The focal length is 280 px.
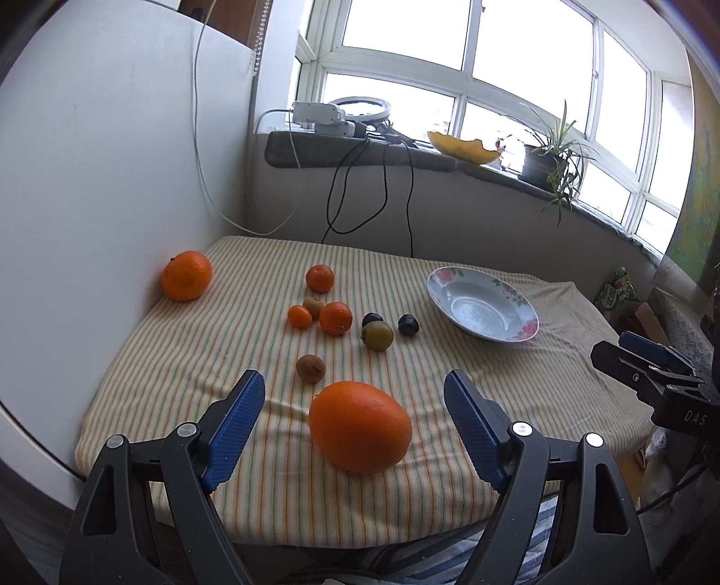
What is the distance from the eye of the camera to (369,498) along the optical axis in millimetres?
162

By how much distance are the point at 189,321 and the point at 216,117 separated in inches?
13.44

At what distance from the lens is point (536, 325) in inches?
12.76

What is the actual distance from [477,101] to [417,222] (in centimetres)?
99.2

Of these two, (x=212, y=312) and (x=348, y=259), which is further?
(x=348, y=259)

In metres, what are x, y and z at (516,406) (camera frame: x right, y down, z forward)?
(0.172, 0.113, 0.242)

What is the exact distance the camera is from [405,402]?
0.240 m

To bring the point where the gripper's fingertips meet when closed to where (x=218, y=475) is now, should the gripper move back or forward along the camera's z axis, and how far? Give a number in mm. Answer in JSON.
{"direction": "back", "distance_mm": 67}

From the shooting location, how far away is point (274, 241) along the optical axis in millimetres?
476

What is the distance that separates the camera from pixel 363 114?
0.804 metres

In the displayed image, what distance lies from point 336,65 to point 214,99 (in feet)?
3.132

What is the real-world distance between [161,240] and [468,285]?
45.5 cm

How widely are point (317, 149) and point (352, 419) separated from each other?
536mm

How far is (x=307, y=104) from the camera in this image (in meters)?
0.506

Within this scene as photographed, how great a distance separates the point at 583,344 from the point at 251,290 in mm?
545

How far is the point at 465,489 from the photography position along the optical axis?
6.64 inches

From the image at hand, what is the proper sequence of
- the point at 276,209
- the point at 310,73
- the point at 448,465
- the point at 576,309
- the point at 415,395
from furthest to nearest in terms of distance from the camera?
the point at 310,73, the point at 276,209, the point at 576,309, the point at 415,395, the point at 448,465

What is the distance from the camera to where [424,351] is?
302 mm

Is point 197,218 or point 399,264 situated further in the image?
point 399,264

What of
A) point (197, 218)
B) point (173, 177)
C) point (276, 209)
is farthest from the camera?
point (276, 209)

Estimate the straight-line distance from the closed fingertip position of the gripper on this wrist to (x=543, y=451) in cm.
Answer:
9.2

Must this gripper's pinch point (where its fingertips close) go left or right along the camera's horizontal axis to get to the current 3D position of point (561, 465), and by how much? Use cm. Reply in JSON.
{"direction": "right", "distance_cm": 6.2}

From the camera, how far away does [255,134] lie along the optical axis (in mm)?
500

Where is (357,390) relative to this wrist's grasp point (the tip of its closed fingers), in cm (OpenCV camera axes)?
(0.2, 2.7, 4.9)

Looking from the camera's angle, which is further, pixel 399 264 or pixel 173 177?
pixel 399 264

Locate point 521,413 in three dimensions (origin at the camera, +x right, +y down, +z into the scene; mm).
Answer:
(175, 120, 234)

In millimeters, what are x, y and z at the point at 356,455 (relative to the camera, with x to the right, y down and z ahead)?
(1, 100, 157)
